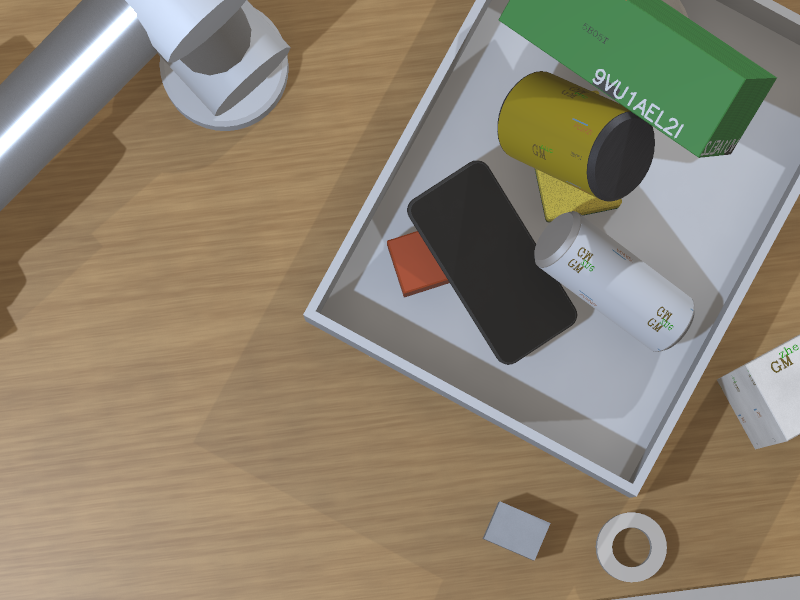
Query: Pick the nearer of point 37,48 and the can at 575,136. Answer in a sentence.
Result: I'd say point 37,48.
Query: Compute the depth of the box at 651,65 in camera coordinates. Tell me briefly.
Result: Looks like 8.0 feet.
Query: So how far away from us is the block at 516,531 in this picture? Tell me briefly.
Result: Roughly 8.3 feet from the viewpoint.
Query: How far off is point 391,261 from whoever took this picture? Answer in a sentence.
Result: The depth is 8.5 feet.
